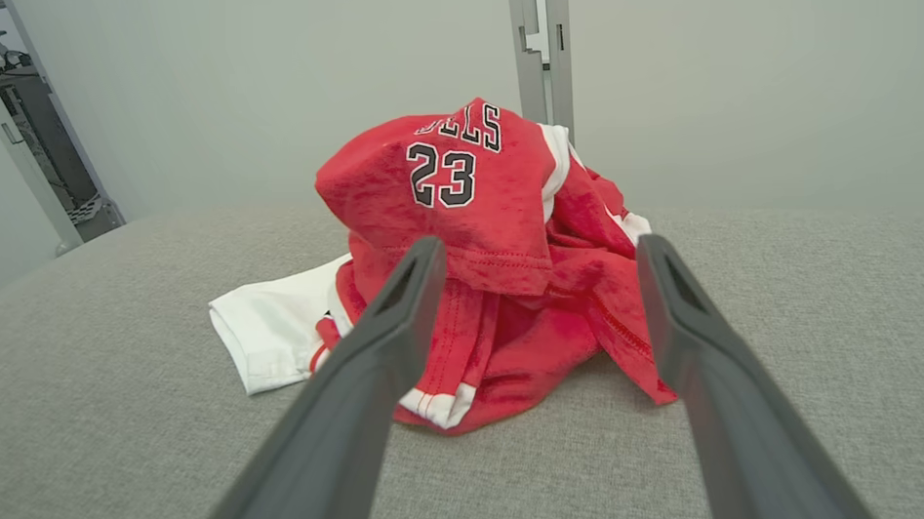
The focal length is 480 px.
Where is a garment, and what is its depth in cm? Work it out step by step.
Location: (472, 178)
Opposite edges: (459, 111), (505, 417)
Apparent span = sqrt((505 - 459)**2 + (417 - 111)**2) = 309 px
Physical span ~ 15.6 cm
Distance = focal length * physical span / apparent span = 480 * 15.6 / 309 = 24.2 cm
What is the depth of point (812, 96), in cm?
62.0
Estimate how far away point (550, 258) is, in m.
0.233
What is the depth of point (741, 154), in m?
0.676
